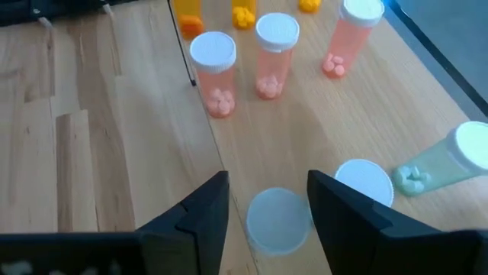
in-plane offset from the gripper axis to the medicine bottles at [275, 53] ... right: 0.006 metres; up: 0.051 metres
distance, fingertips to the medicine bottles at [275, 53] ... 0.082 metres
